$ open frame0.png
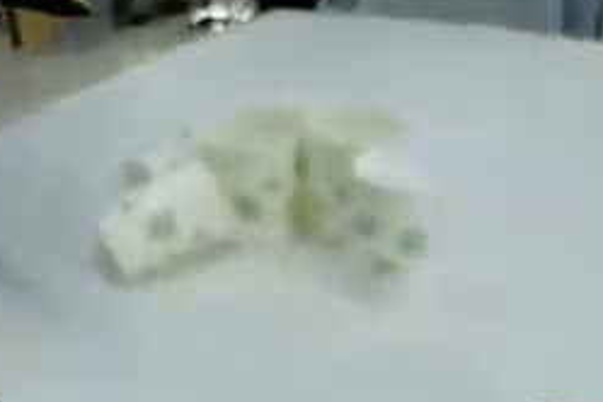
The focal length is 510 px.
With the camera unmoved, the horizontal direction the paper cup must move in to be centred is right.
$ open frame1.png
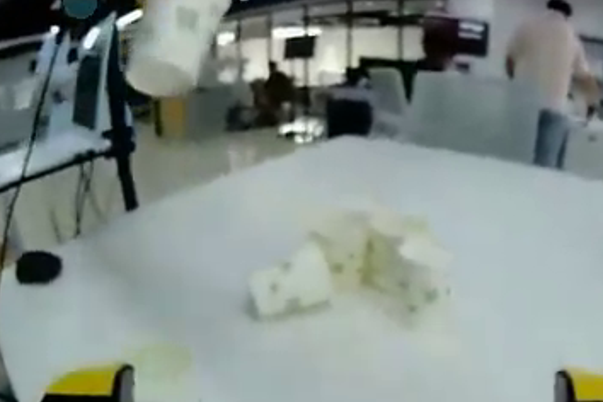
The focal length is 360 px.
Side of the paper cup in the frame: left.
